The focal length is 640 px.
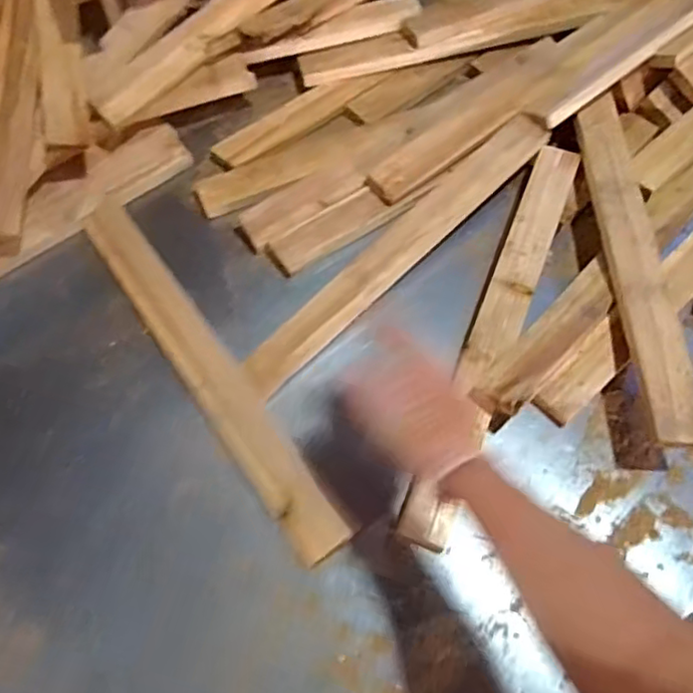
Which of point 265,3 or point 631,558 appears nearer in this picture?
point 631,558

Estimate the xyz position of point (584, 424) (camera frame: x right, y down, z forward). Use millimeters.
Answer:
(258, 84, 690)

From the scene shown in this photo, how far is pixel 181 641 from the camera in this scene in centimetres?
60.9

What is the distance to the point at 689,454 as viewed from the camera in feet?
2.204

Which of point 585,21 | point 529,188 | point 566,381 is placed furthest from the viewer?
point 585,21

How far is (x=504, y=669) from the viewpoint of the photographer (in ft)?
1.919

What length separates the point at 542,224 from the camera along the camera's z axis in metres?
0.774

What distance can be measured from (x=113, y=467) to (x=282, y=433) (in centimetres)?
18.4

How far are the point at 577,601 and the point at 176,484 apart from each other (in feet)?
1.394

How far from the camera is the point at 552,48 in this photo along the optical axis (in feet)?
2.883

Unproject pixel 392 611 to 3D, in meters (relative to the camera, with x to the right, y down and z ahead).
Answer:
(0.044, 0.251, 0.604)

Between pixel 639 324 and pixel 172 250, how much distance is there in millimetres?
547

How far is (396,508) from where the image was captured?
633 mm

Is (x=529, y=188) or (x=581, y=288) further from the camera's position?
(x=529, y=188)

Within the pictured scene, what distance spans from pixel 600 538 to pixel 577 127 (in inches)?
19.71

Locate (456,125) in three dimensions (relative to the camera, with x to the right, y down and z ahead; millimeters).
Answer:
(144, -289, 836)

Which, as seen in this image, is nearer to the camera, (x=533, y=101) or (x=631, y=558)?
(x=631, y=558)

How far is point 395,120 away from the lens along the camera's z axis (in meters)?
0.877

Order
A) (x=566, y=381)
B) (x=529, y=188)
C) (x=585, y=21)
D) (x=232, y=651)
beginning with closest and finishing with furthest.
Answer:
(x=232, y=651), (x=566, y=381), (x=529, y=188), (x=585, y=21)

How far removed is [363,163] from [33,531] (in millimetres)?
578

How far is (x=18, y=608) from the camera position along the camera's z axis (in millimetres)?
625

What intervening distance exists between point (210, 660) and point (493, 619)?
0.878 ft

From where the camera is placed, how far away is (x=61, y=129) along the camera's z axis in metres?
0.785
